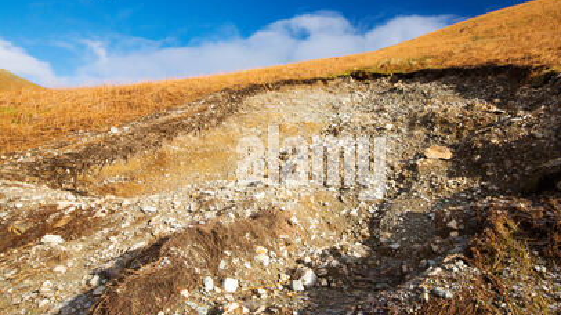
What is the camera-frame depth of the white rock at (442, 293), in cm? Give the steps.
Edges: (432, 290), (453, 296)
Physical size across the view ≈ 26.1 cm
Apparent size = √((453 - 432)² + (296 - 290)²) = 22 px
Focal length ≈ 270 px
Distance from the camera = focal length · physical size / apparent size = 270 · 26.1 / 22 = 320.3 cm
